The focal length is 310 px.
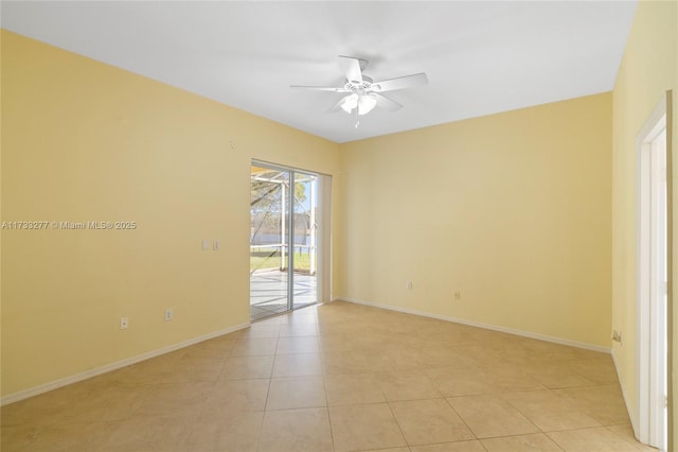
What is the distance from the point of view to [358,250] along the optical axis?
5.41 metres

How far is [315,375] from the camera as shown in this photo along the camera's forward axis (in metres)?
2.82

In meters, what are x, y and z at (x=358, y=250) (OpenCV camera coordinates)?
(0.34, 0.43, 5.41)

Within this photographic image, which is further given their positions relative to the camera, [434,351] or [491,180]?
[491,180]

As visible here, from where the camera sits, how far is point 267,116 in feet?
13.9

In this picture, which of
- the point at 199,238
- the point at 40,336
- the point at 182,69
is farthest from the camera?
the point at 199,238

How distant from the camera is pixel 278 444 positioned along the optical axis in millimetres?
1938

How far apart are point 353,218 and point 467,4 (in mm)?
3717

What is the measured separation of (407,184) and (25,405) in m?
4.66

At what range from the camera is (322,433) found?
80.3 inches

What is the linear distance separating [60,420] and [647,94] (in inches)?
169

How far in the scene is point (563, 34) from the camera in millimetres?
2377

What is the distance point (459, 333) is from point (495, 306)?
62cm

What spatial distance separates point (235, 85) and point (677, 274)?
3.59m

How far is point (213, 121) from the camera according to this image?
3723 millimetres

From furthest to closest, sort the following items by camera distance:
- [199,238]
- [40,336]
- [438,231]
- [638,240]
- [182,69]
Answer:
[438,231] > [199,238] > [182,69] > [40,336] > [638,240]

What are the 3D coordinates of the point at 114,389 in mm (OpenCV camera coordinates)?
(-1834, 1340, 2557)

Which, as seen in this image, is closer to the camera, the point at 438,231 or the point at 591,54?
the point at 591,54

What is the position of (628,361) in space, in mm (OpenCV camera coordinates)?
(2161, 1007, 2330)

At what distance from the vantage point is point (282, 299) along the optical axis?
16.5 ft

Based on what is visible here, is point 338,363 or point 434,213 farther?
point 434,213

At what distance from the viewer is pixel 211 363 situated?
10.0 feet

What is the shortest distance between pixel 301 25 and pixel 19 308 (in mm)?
3003
